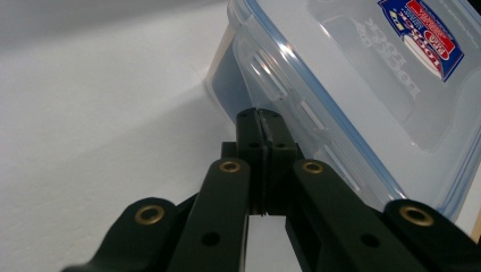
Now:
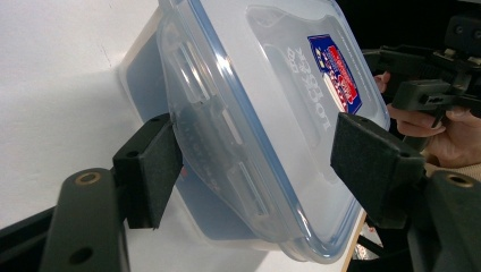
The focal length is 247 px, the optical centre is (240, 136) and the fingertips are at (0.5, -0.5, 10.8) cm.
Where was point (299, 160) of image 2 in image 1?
[385, 134]
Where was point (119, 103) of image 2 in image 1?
[212, 110]
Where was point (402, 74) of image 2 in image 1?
out of view
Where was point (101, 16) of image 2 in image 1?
[186, 41]
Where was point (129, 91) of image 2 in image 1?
[217, 98]
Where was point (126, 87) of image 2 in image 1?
[214, 96]
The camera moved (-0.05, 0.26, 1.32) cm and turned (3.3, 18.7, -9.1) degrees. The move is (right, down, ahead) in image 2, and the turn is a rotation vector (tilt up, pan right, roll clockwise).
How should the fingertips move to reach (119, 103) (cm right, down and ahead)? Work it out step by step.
In image 1: (212, 110)
Lens distortion: small, but the shift is too small to rely on once the turn is undone
Depth by eye ~ 12.2 cm
Right of the camera = (x - centre x) * depth / focal length = (119 - 240) * 12.2 / 247 = -6.0 cm
Down from the camera = (y - centre y) * depth / focal length = (103 - 136) * 12.2 / 247 = -1.6 cm
From the fingertips = (right, down, depth) - fingertips = (-6.0, -1.6, 12.2) - (0.5, -0.5, 10.8) = (-6.5, -1.1, 1.4) cm
If I closed now, would that point be between the fingertips? no
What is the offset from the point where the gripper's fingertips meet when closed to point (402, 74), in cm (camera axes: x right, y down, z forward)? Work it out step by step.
In image 1: out of view, so can't triangulate
Depth by eye ~ 26.8 cm
Right of the camera = (x - centre x) * depth / focal length = (402 - 240) * 26.8 / 247 = 17.6 cm
Down from the camera = (y - centre y) * depth / focal length = (74 - 136) * 26.8 / 247 = -6.7 cm
From the fingertips = (right, down, depth) - fingertips = (17.6, -6.7, 26.8) - (0.5, -0.5, 10.8) = (17.1, -6.2, 16.0) cm
If I closed now, would that point be between the fingertips? no
